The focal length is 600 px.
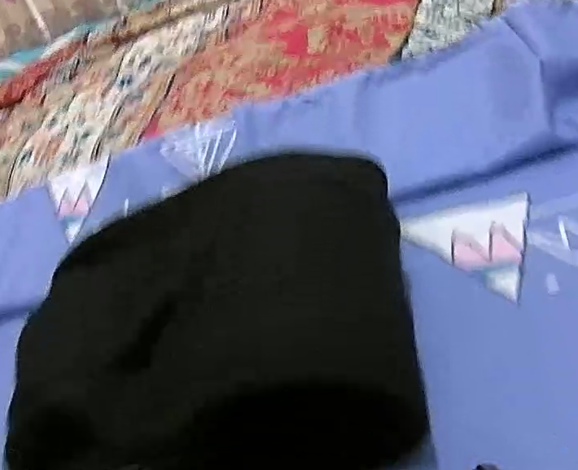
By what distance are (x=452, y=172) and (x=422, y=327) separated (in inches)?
5.99

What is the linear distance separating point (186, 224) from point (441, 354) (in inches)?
5.64

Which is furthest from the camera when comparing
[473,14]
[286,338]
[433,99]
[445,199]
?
[473,14]

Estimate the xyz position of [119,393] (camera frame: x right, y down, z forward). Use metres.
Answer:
(-0.071, 0.064, 0.240)

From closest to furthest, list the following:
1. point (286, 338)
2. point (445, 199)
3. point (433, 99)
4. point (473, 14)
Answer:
point (286, 338) < point (445, 199) < point (433, 99) < point (473, 14)

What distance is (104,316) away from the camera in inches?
11.45

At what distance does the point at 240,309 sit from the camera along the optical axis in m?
0.231

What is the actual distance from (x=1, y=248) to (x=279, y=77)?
0.311 metres

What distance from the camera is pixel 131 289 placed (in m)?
0.300

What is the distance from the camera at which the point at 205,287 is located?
258 mm

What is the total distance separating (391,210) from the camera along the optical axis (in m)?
0.287

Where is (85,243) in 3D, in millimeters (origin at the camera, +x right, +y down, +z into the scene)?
(-121, 2, 347)

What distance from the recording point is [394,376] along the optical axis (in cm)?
19.5

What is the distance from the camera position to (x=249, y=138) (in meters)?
0.492

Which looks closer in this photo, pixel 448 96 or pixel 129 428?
pixel 129 428

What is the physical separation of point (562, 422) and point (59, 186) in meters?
0.504

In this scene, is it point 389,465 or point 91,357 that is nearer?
point 389,465

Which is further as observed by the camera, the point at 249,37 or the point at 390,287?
the point at 249,37

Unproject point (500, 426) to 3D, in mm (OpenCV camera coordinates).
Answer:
(82, 73, 218)

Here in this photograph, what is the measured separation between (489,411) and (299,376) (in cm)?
8.6

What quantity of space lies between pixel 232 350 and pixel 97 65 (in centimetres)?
71.7

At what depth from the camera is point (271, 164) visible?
1.027ft

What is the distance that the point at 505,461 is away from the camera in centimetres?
20.1
